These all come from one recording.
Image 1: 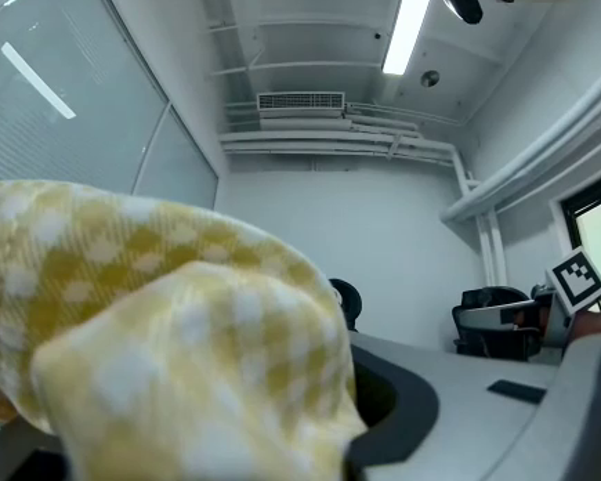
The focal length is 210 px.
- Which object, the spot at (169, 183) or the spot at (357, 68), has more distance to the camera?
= spot at (357, 68)
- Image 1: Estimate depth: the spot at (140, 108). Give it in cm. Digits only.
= 93
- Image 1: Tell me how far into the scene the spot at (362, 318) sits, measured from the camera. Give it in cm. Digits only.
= 211
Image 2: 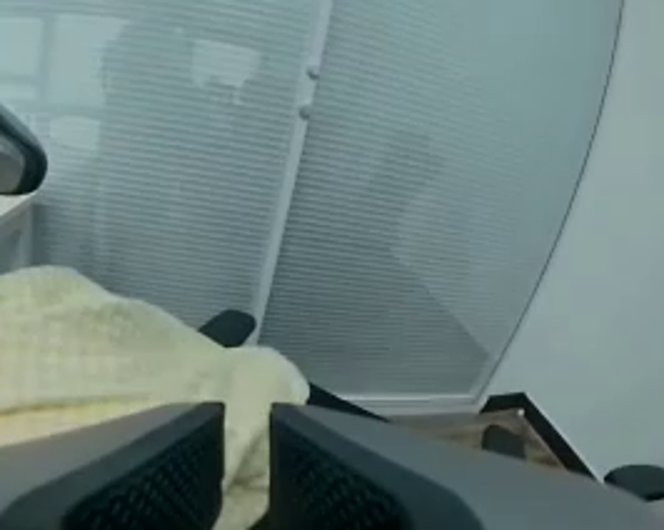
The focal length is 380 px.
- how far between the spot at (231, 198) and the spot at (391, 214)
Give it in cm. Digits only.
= 49
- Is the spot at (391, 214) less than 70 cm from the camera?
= No.
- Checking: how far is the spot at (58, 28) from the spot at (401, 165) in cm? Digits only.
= 105
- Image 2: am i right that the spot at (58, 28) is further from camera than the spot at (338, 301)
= No.
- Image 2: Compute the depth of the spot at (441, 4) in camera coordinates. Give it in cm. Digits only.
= 95
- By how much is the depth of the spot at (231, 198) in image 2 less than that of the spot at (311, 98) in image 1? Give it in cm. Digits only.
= 83
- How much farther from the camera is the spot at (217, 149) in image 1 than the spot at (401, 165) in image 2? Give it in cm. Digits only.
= 104
